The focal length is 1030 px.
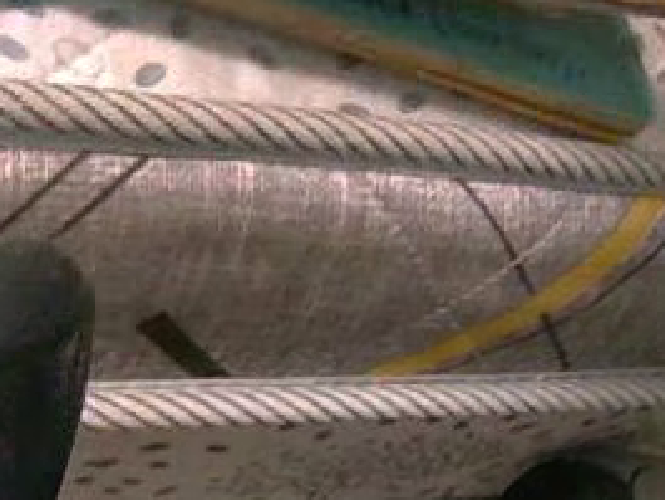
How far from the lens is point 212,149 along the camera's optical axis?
0.207 meters

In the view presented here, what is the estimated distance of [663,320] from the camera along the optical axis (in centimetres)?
28.4

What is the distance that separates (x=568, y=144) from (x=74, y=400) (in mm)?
175

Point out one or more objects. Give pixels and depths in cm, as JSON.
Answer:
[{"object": "mattress piping", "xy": [284, 119], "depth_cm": 21.1}]

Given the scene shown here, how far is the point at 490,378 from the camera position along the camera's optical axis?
28.3cm

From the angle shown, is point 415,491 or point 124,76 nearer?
point 124,76

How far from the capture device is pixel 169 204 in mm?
207

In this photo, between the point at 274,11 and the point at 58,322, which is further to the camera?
the point at 274,11

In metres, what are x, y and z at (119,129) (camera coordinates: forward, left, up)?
(0.198, 0.041, 0.023)

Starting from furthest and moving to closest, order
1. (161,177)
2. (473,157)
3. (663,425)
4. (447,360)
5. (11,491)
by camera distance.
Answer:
(663,425) > (447,360) > (473,157) > (161,177) > (11,491)

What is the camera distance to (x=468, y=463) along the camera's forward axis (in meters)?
0.340

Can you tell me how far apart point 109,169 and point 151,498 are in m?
0.144

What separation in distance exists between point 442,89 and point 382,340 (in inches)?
2.46

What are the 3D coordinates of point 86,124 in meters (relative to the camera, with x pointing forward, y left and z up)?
(0.195, 0.047, 0.024)

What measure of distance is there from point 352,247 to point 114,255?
0.173 feet

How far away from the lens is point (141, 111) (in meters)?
0.199

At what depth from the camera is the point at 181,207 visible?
20.8cm

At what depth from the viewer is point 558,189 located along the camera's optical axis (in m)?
0.249
